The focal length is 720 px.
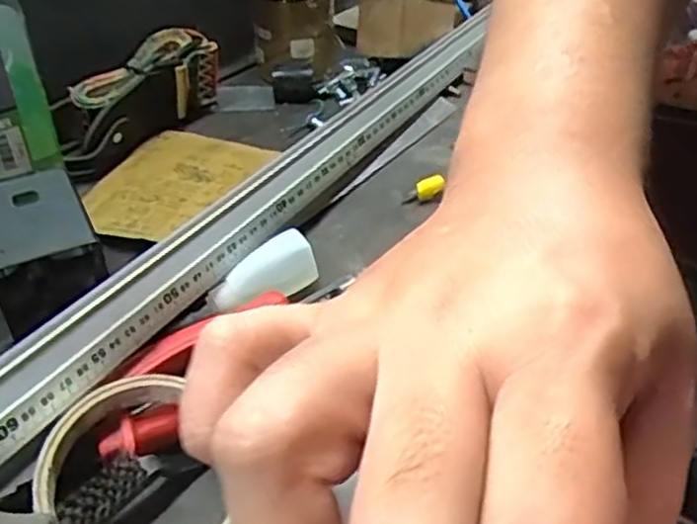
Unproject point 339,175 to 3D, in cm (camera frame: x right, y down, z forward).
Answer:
(-0.6, -5.8, 47.9)

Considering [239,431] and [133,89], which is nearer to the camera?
[239,431]

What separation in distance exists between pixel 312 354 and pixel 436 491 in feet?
0.13

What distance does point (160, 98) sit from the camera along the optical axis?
54.5 cm

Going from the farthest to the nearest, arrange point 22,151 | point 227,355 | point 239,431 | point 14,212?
point 22,151
point 14,212
point 227,355
point 239,431

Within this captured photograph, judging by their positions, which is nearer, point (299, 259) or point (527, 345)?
point (527, 345)

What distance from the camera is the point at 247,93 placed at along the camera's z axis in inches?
24.43

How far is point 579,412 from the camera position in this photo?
0.13 m

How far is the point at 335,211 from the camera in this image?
0.48 meters

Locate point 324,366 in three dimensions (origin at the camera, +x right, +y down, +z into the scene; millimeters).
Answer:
(-5, 21, 143)

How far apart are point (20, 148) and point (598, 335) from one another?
39.3 cm

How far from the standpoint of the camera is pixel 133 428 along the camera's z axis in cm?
31.3

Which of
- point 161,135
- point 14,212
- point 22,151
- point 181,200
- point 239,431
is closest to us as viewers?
point 239,431

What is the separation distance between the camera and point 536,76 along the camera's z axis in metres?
0.24

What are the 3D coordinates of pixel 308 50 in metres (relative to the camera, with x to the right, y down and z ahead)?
(-0.034, -0.181, 0.617)

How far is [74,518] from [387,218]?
0.884 ft

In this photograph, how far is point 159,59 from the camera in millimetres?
561

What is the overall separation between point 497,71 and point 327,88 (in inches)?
14.53

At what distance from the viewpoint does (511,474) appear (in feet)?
0.41

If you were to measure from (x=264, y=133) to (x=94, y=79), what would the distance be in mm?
132

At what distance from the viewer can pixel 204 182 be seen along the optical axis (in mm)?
503

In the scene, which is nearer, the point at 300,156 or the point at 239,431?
the point at 239,431

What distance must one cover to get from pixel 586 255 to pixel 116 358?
24.4 cm
